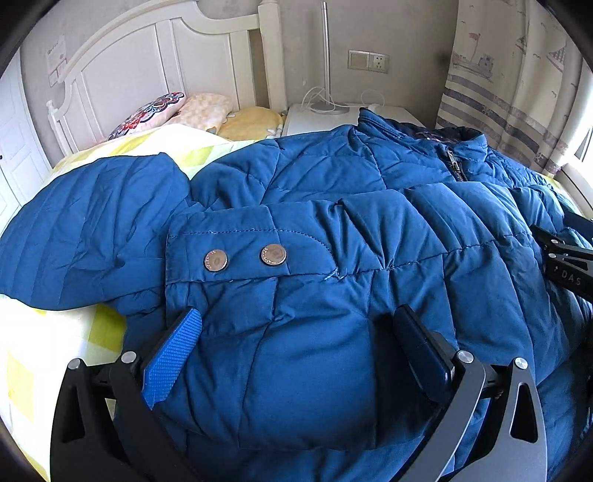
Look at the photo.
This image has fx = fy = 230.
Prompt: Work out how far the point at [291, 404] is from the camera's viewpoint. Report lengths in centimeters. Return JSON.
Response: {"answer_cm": 8.1}

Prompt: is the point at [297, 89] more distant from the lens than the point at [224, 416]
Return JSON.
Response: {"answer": true}

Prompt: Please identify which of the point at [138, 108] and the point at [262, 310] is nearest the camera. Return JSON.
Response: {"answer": "point at [262, 310]"}

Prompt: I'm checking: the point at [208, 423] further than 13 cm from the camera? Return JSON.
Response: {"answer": false}

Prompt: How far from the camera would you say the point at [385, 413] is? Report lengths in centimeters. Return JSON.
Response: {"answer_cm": 7.7}

